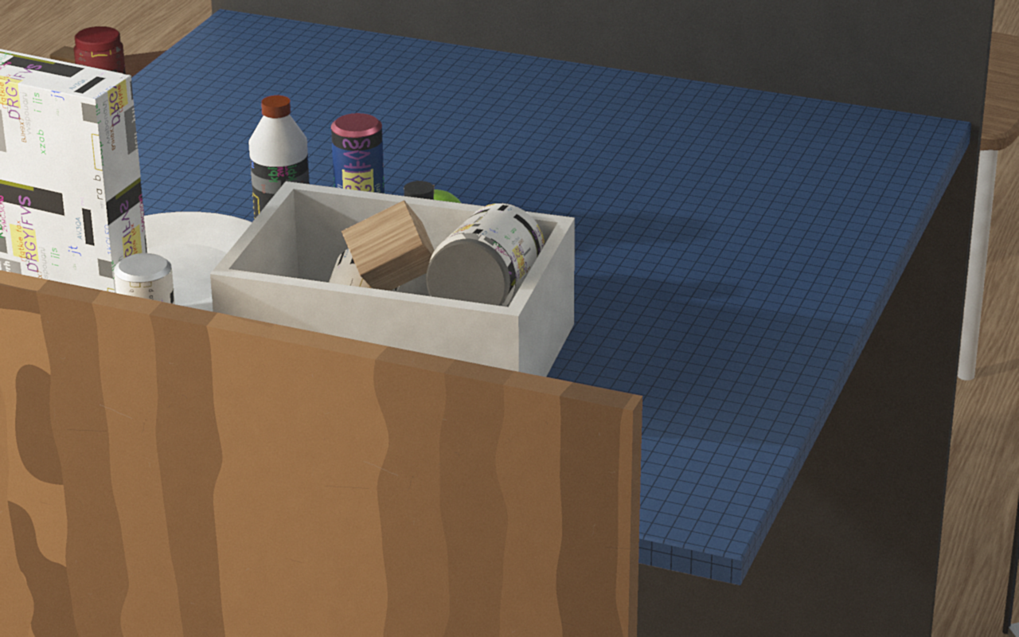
Question: What distance separates the block at pixel [390, 247] from the camera?
Answer: The camera sees the block at pixel [390, 247] at a depth of 7.4 feet.

Question: Next, the distance between the jar at pixel [486, 256] and the spot at [111, 232].
Answer: The straight-line distance between the jar at pixel [486, 256] and the spot at [111, 232] is 1.2 feet.

Question: What's the as-the-crow-flies distance from the spot at [234, 214] to the block at pixel [390, 247]?
Answer: The spot at [234, 214] and the block at pixel [390, 247] are 1.4 feet apart.

Question: Please tell me the depth of the jar at pixel [486, 256] as seen from the camera.
Answer: Looking through the camera, the jar at pixel [486, 256] is about 7.2 feet away.

Question: distance from camera to the spot at [480, 275]?
Answer: The z-distance from the camera to the spot at [480, 275] is 7.3 feet.

Question: For my depth test, please say which of the spot at [234, 214] and the spot at [314, 317] is the farther object.
Answer: Comparing the spot at [234, 214] with the spot at [314, 317], the object at greater depth is the spot at [234, 214].

Question: How far does the camera sit from the spot at [701, 371]?
Answer: The z-distance from the camera to the spot at [701, 371] is 7.6 feet.

